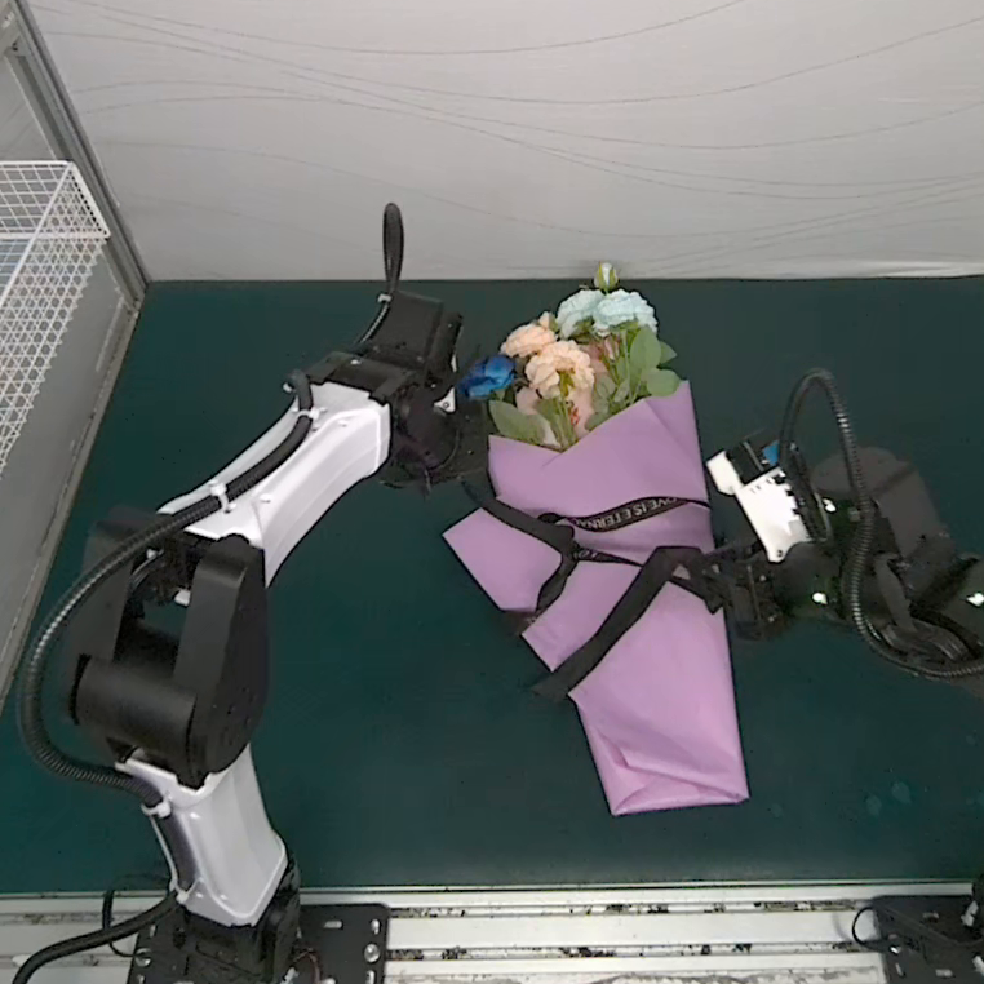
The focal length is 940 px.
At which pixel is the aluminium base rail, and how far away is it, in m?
(572, 952), 0.765 m
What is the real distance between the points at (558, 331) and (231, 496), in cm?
64.6
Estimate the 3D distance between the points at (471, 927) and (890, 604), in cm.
44.6
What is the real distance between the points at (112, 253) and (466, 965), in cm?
90.2
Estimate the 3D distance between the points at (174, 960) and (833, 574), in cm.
59.7
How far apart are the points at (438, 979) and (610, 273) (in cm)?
75.3
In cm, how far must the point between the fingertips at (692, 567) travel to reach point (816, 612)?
13.5
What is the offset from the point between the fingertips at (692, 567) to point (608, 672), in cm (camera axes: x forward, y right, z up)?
6.0, -6.7, -10.7
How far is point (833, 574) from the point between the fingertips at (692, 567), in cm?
15.3
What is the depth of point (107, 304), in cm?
123.1
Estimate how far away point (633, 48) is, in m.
1.013
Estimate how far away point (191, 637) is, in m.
0.482
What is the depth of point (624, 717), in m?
0.853
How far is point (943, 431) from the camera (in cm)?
109.4
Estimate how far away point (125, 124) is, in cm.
107.4
